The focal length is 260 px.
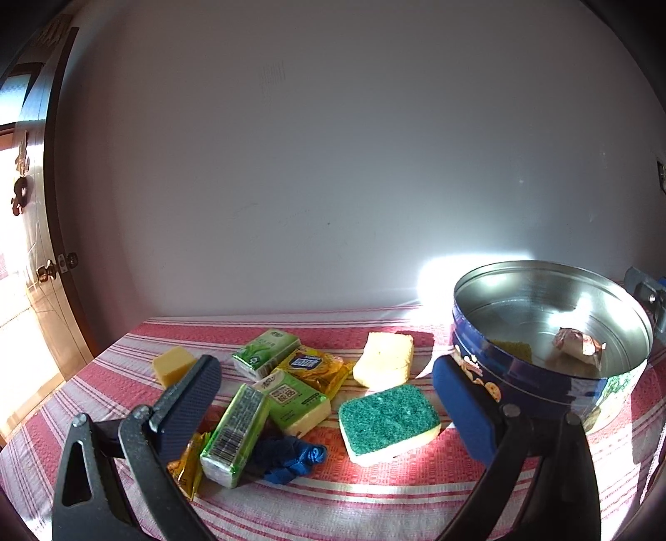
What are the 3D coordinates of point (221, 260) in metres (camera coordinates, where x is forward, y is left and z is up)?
(0.444, 0.193, 0.043)

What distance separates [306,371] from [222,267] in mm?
289

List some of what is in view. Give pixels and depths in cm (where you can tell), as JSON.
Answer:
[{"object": "green-topped sponge", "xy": [389, 422], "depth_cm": 16.0}, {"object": "green tissue pack", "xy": [234, 433], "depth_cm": 14.2}, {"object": "small yellow block", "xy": [172, 365], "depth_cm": 26.2}, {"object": "crumpled blue wrapper", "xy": [291, 457], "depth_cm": 14.7}, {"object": "striped tablecloth", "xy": [416, 495]}, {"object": "pale yellow sponge", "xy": [384, 360], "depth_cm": 24.0}]

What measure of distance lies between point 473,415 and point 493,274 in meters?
0.313

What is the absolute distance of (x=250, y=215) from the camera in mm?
401

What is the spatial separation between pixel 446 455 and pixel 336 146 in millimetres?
384

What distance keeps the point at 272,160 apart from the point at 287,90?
120mm

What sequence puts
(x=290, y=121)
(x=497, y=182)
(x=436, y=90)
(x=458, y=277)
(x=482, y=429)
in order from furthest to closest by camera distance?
(x=458, y=277)
(x=290, y=121)
(x=497, y=182)
(x=436, y=90)
(x=482, y=429)

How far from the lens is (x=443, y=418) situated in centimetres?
18.1

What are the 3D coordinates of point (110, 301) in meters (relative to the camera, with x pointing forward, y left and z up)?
(0.591, 0.679, -0.057)

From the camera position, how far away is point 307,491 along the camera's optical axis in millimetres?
138

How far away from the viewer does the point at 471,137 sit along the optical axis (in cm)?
27.4

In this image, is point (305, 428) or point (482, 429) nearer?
point (482, 429)

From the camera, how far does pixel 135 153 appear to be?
0.399m

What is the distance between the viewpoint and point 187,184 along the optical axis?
0.403 metres

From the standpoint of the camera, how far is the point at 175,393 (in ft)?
0.243

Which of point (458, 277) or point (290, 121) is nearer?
point (290, 121)

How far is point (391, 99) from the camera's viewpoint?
11.12 inches
